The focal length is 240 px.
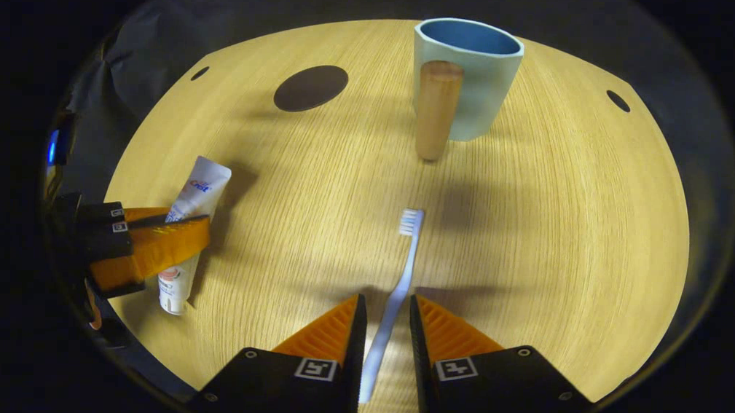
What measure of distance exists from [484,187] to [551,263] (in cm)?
10.6

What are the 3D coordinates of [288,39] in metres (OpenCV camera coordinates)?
(-0.169, -0.374, 0.331)

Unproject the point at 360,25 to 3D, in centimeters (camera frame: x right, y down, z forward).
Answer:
(-2.4, -38.7, 31.5)

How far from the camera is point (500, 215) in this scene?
7.03 inches

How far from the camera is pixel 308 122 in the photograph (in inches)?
9.25

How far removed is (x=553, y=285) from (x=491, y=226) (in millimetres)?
94

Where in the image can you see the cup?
(470, 81)

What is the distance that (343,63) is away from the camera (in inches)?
10.57

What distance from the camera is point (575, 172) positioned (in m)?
0.178

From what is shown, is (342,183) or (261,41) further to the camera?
(261,41)

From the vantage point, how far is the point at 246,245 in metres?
0.201

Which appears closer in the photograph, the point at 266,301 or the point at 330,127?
the point at 266,301

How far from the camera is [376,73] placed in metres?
0.250

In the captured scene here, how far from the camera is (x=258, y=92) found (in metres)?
0.272

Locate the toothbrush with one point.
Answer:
(399, 293)

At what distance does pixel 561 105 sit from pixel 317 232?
0.356 metres

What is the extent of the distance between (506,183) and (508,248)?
0.069m

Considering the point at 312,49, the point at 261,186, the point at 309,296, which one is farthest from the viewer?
the point at 312,49

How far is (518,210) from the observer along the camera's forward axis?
0.583 ft
